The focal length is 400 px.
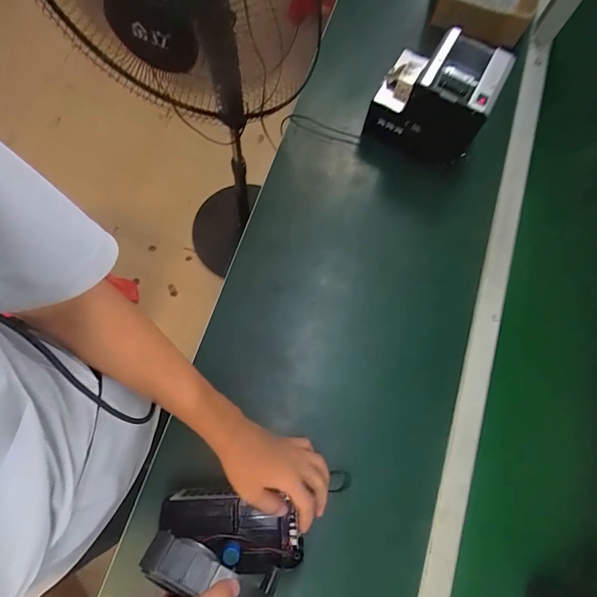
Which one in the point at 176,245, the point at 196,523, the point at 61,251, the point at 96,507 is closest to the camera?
the point at 61,251

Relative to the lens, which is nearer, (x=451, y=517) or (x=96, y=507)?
(x=96, y=507)

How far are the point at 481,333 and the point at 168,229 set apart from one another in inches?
43.89

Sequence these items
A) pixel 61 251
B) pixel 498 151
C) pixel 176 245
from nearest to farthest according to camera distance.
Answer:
pixel 61 251 < pixel 498 151 < pixel 176 245

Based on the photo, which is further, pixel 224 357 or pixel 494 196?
pixel 494 196

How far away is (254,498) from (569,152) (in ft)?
3.25

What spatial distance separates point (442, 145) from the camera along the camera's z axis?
2.163ft

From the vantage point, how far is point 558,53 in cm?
79.9

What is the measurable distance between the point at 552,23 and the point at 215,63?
2.081 feet

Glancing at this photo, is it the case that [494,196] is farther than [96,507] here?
Yes

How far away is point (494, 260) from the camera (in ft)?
2.20

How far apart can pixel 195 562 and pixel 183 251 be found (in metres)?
1.16

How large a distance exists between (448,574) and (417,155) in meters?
0.64

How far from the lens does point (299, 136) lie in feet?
2.44

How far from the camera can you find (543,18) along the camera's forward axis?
772mm

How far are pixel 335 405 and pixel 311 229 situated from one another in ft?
0.91

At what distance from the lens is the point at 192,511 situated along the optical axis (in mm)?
541

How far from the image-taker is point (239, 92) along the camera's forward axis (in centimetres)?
74.6

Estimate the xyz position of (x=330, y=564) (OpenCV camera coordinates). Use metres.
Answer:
(0.048, 0.392, 0.597)

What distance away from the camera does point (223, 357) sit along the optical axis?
1.908 ft

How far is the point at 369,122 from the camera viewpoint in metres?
0.67

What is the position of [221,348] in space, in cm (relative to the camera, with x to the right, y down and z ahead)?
(-11.0, 7.2, 57.9)

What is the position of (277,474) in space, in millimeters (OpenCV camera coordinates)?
(-24, 202, 464)
